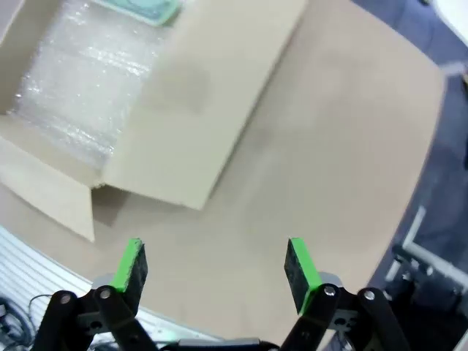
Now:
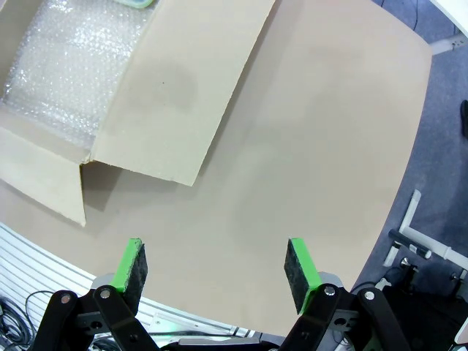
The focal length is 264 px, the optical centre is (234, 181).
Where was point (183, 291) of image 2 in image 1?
[187, 306]
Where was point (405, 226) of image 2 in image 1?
[408, 241]
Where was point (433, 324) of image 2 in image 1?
[430, 340]
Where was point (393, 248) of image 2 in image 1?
[395, 263]
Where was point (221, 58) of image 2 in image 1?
[234, 84]
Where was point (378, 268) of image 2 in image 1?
[380, 281]
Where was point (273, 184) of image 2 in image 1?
[280, 209]
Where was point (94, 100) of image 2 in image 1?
[106, 118]
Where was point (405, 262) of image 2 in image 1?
[406, 277]
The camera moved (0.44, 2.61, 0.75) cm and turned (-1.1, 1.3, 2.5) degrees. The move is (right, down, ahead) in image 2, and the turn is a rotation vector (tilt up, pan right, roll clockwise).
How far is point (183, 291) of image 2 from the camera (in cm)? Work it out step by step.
Same point in image 1: (187, 306)
Lens distortion: too large to triangulate
Estimated depth ~ 38.2 cm
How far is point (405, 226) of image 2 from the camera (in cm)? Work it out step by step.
Same point in image 1: (408, 241)
Lens distortion: too large to triangulate
Estimated depth ~ 124.9 cm
